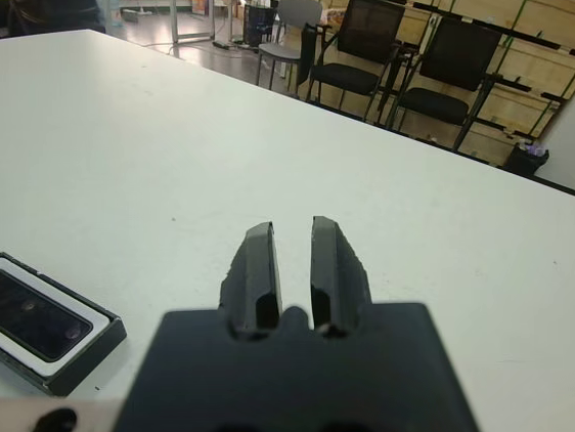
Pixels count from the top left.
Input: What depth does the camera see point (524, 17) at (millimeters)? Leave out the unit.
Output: 1942
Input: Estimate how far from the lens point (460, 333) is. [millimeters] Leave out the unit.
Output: 234
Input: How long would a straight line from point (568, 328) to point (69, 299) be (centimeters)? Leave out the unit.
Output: 40.2
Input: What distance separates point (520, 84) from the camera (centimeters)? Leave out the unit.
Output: 208.6
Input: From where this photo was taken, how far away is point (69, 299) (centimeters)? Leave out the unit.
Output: 19.1
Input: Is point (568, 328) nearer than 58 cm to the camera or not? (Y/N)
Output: Y
